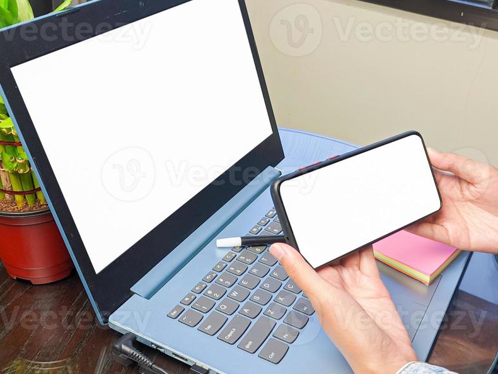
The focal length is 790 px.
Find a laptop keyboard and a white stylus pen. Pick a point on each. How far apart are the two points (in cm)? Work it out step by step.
Laptop keyboard: pixel (248, 299), depth ≈ 66.1 cm
White stylus pen: pixel (249, 241), depth ≈ 71.5 cm
Offset in the image plane ≈ 4.6 cm
Depth offset = 71.5 − 66.1 = 5.4 cm
Total distance = √(offset in the image plane² + depth offset²) = √(4.6² + 5.4²) = 7.1 cm
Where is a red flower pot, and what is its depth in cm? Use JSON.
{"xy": [26, 241], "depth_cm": 66.8}
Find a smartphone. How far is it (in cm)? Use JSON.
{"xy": [356, 197], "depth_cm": 66.1}
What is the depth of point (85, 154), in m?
0.610
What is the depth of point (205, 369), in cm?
60.5
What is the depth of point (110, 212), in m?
0.628
